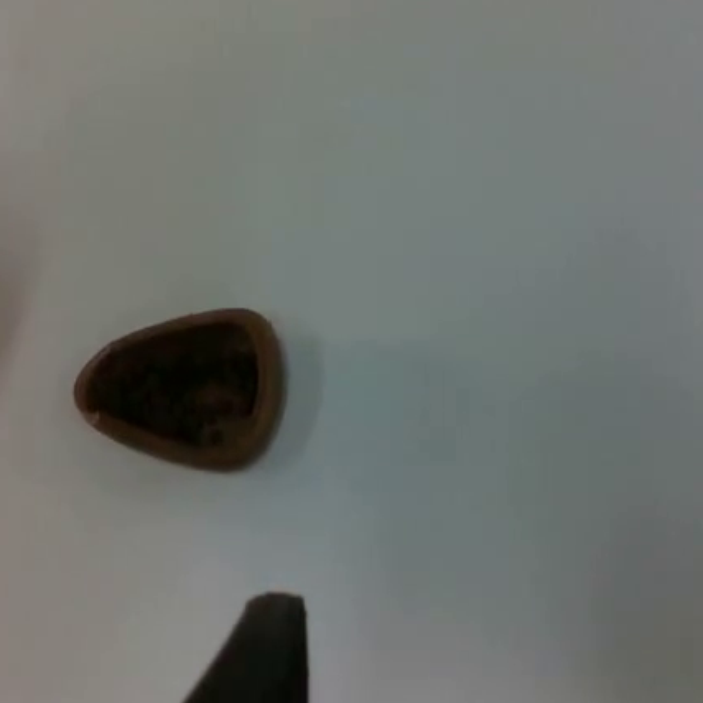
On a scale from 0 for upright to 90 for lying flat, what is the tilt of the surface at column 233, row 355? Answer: 43 degrees
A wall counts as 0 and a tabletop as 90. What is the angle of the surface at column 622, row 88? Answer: 90 degrees
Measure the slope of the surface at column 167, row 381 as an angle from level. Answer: 22 degrees
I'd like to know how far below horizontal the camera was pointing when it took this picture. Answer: 64 degrees
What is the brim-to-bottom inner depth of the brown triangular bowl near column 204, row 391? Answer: 23 mm
